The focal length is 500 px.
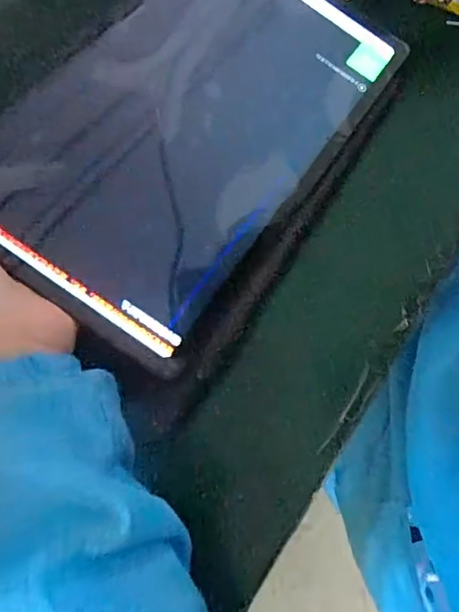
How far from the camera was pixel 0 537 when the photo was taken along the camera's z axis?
20.5cm

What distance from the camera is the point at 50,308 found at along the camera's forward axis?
0.844 feet

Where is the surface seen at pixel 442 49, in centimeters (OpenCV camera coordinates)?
(13.9, -17.0, 27.6)

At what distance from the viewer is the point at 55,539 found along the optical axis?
0.207 m

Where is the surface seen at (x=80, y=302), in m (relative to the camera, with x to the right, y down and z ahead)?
(-0.066, -0.008, 0.262)

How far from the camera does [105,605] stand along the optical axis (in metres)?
0.209

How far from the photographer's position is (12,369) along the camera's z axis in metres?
0.233

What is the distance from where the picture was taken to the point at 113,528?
20.9 cm

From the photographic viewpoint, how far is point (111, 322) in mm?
262

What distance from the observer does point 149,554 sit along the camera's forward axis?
220 mm

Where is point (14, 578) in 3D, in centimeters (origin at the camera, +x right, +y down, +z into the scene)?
(-6.2, 7.9, 20.2)

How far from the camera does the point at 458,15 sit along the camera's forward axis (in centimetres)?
28.2

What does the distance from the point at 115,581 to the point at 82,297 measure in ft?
0.376
